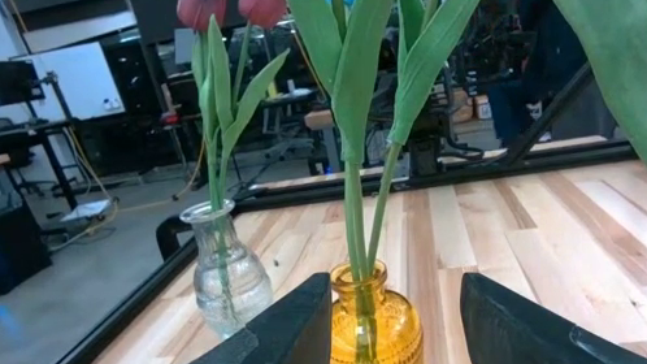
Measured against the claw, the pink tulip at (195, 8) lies left.
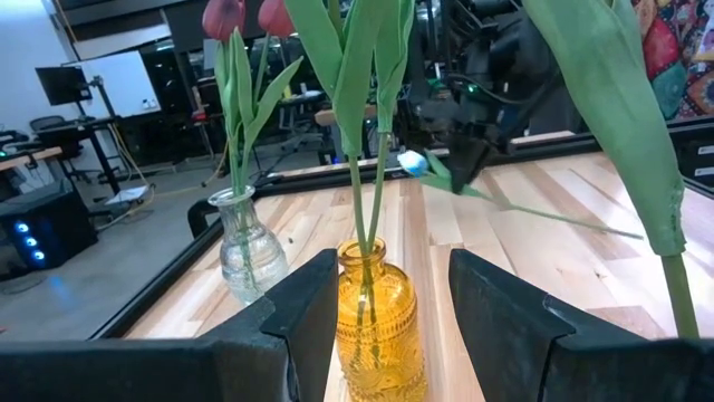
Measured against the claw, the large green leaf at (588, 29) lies right.
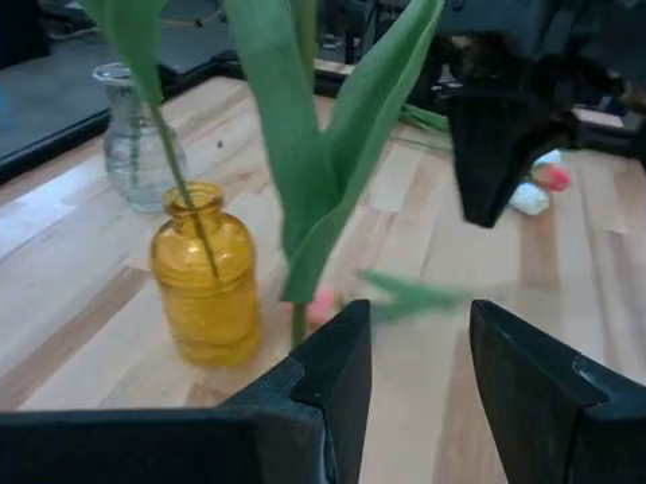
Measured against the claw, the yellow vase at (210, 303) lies left.
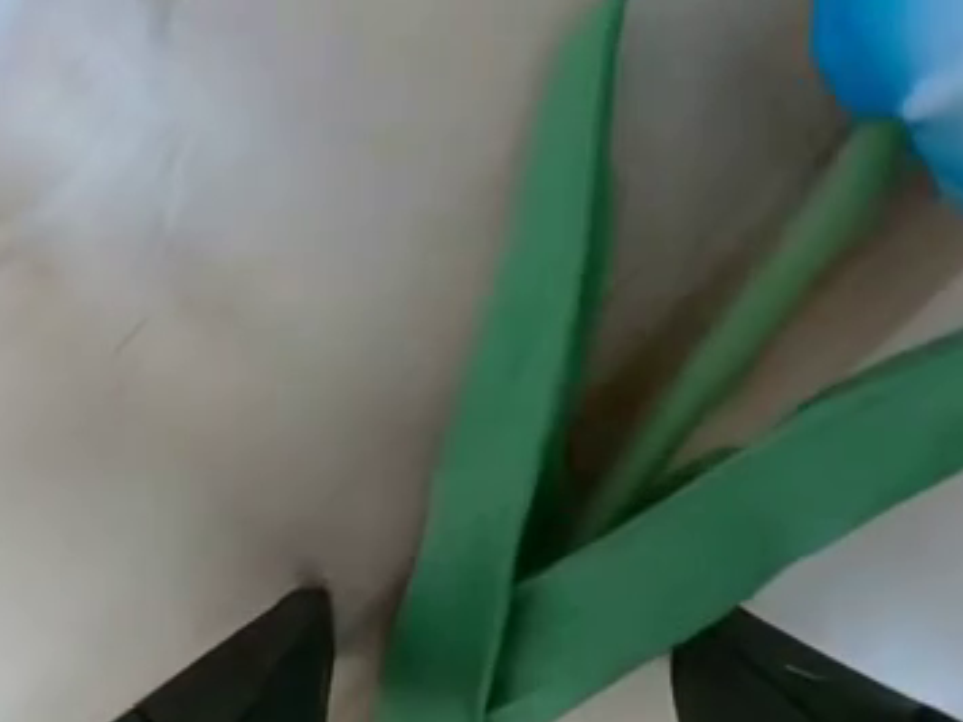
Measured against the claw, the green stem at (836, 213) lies right.
